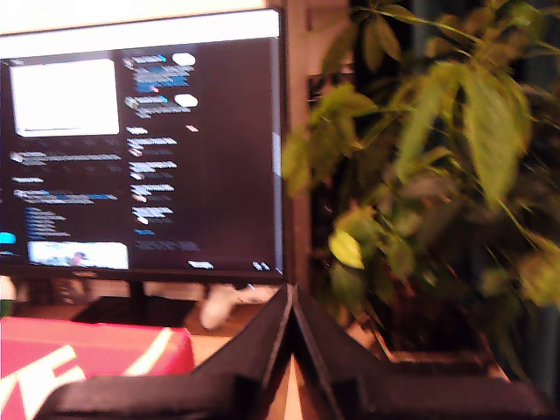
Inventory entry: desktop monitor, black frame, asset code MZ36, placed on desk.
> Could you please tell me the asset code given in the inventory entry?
MZ36
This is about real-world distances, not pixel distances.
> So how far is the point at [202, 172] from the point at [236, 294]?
Around 9.1 inches
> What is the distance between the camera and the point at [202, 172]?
Around 19.4 inches
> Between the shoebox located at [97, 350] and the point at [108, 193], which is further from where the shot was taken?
The point at [108, 193]
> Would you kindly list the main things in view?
A monitor, a leafy plant, a red box-like object and dark gripper fingers.
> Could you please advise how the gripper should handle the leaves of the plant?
Touch them gently or avoid them, as leaves can tear or bend easily.
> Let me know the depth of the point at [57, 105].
Around 20.4 inches
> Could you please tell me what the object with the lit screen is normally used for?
It is normally used to display text, images and video from a computer.
